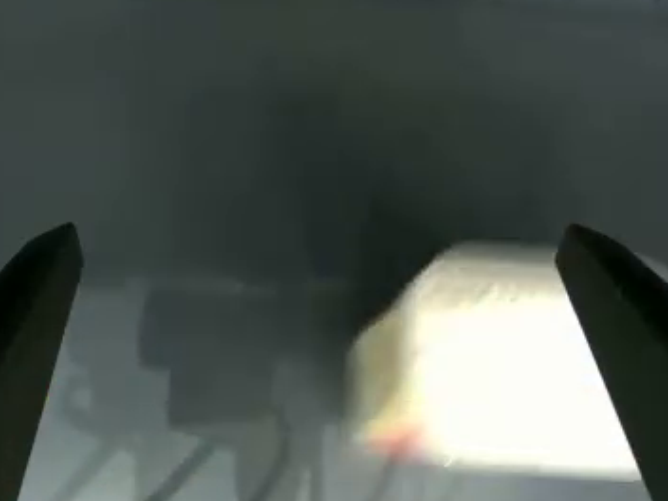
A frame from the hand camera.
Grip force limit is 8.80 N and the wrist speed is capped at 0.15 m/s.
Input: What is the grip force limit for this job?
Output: The grip force limit is 8.80 N.
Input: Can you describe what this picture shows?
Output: A blurry, overexposed pale box-like object with yellow and red at one corner sits at the lower right between two dark gripper fingers, with a dark backdrop and shadows on a grey surface.
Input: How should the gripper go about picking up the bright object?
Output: Move in slowly, get a clearer view of its edges, and then close gently on opposite sides, since its material and firmness can't be told from here.
Input: dist the point at (505,365) to pixel (128,270)?
Output: 156 mm
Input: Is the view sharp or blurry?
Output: The view is blurry, so fine details can't be made out.
